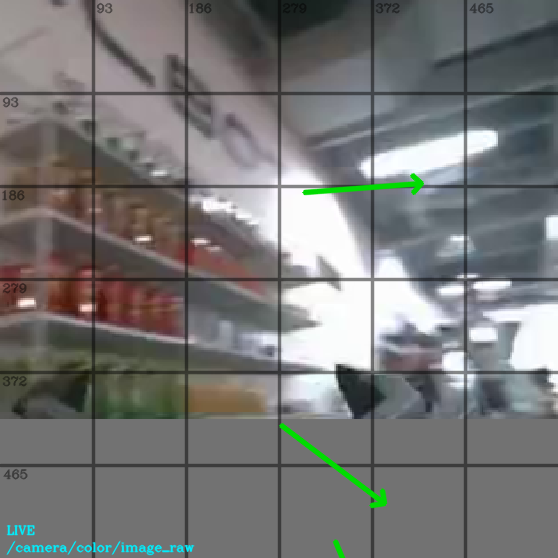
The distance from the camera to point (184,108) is 11.0ft.
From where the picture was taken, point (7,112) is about 5.9ft away.
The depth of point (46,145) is 5.2ft.
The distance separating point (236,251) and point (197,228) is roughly 1.5ft.
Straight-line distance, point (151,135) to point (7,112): 3.7ft.
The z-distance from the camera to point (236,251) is 10.2ft.
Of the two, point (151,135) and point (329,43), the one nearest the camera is point (151,135).
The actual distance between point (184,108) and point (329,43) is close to 5.8ft.
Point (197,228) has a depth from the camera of 8.9ft.
